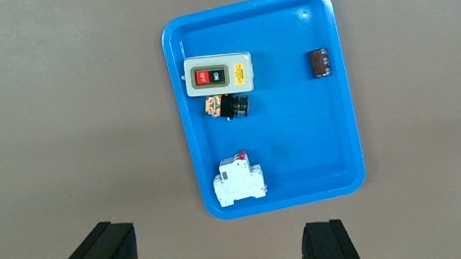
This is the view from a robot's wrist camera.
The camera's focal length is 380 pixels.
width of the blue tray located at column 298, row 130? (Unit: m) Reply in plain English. The estimated width of the blue tray located at column 298, row 130 is 0.261 m.
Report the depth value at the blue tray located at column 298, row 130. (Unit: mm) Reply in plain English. The blue tray located at column 298, row 130 sits 620 mm from the camera.
